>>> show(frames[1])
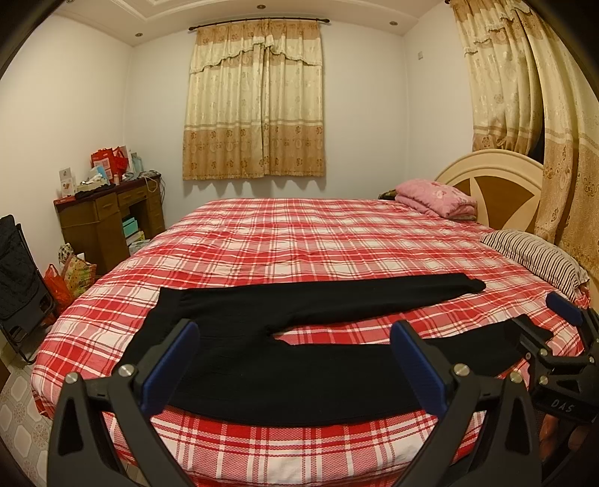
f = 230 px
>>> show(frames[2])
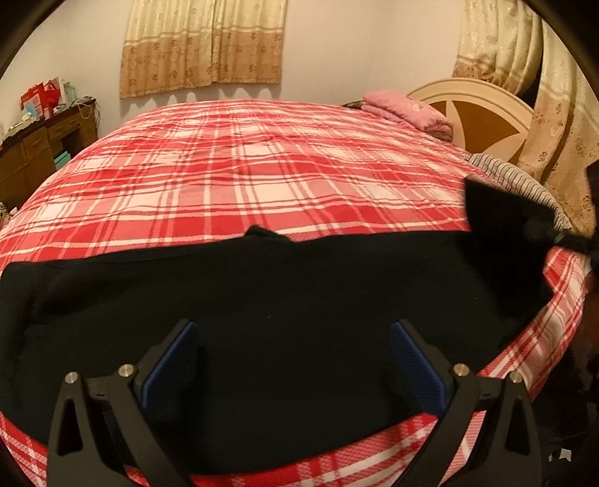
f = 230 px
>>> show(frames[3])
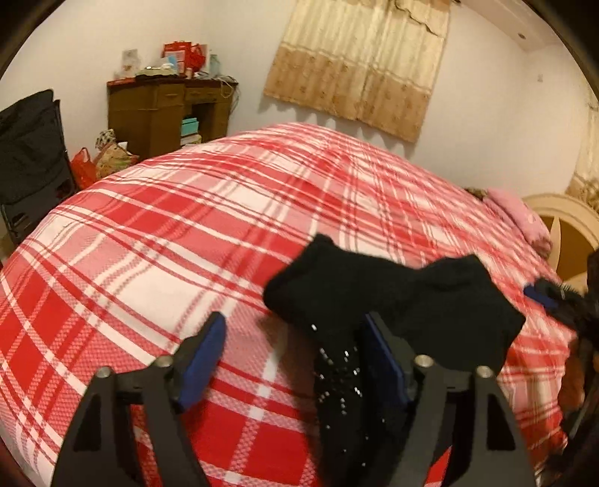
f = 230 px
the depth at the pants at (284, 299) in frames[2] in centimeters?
14.7 cm

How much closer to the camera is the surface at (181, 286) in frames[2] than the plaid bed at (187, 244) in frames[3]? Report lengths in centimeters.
2.3 cm

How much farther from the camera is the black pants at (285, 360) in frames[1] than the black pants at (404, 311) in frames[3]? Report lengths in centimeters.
18.4 cm

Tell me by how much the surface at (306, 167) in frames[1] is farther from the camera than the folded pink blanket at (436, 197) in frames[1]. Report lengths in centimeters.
98.7 cm

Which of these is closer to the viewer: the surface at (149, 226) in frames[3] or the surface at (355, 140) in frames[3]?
the surface at (149, 226) in frames[3]

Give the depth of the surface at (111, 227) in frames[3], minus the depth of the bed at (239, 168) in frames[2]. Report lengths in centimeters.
-15.7 cm

